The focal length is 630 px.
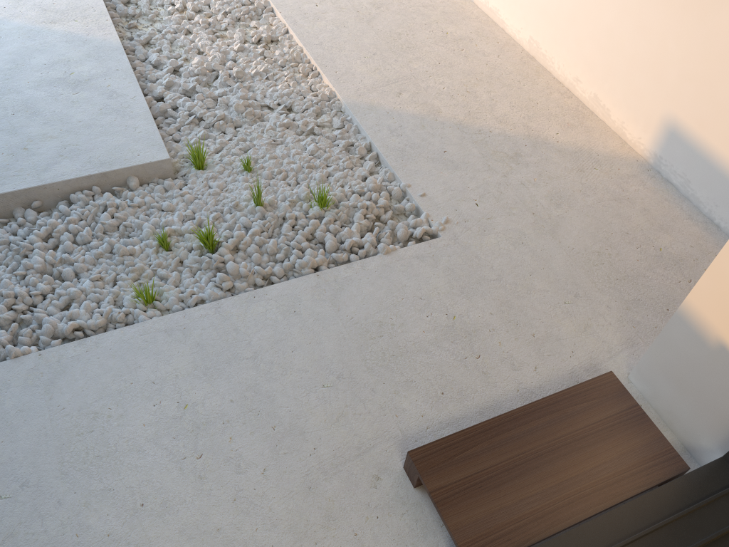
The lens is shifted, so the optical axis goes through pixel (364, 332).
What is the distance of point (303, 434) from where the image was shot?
182 centimetres

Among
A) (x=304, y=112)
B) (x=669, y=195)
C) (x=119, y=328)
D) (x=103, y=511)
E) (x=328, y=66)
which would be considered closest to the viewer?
(x=103, y=511)

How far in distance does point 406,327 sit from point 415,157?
2.99 feet

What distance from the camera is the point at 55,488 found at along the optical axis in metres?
1.67

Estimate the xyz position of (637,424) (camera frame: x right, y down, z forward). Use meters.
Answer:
(0.78, 0.26, 1.80)

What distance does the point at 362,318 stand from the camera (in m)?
2.10

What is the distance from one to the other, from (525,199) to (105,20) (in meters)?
2.18

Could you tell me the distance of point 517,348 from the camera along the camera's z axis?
2066mm

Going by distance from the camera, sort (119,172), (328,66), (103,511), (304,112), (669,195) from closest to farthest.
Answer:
(103,511)
(119,172)
(669,195)
(304,112)
(328,66)

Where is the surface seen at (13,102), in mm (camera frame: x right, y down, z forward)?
(-1438, -941, 2573)

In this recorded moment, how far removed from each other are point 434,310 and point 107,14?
227cm

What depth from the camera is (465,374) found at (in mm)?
1988

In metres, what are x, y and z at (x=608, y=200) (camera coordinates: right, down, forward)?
(0.99, -0.54, 2.56)

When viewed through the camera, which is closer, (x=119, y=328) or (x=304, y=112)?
(x=119, y=328)

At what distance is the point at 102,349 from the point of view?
1.95 meters

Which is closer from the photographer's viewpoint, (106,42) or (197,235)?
(197,235)

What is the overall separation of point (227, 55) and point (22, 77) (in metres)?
0.91

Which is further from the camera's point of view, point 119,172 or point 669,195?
point 669,195

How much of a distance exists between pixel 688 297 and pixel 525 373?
52 centimetres

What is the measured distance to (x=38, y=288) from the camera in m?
2.08

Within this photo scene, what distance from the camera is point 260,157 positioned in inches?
102

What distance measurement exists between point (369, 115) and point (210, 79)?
0.79m

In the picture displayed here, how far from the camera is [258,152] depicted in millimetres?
2622
